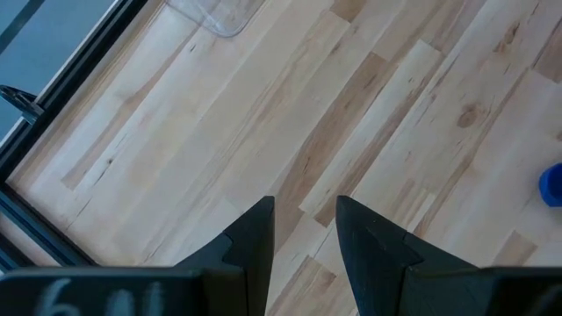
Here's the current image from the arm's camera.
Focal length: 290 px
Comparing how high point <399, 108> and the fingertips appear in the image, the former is higher.
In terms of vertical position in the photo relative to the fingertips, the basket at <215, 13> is further up.
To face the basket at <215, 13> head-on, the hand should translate 11.0cm left and 11.6cm up.
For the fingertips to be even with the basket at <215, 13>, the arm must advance 36.5cm.
